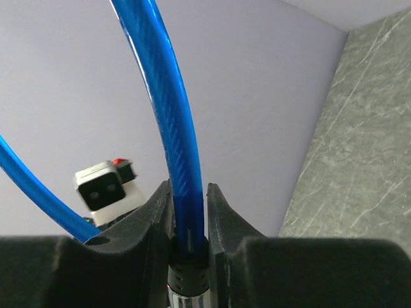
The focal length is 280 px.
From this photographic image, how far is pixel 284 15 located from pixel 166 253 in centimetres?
69.2

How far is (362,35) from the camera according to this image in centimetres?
60.1

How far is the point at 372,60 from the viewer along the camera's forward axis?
1.797 feet

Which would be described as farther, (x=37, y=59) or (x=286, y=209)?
(x=286, y=209)

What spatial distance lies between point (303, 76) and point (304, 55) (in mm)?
50

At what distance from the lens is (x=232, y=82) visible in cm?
66.6

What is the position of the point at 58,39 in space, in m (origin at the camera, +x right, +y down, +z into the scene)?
(-0.319, -0.248, 0.595)

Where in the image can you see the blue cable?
(173, 96)

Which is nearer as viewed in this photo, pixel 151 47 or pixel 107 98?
pixel 151 47

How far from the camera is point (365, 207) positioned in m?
0.47

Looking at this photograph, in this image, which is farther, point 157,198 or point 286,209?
point 286,209

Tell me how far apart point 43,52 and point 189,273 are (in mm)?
650

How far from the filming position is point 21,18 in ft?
1.89

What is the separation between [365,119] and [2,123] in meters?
0.76

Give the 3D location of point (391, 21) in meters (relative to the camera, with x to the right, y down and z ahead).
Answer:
(0.353, -0.252, 0.526)

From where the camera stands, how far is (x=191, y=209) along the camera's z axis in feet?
0.36

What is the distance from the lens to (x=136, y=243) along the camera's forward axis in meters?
0.07

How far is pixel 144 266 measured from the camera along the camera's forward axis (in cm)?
6.7
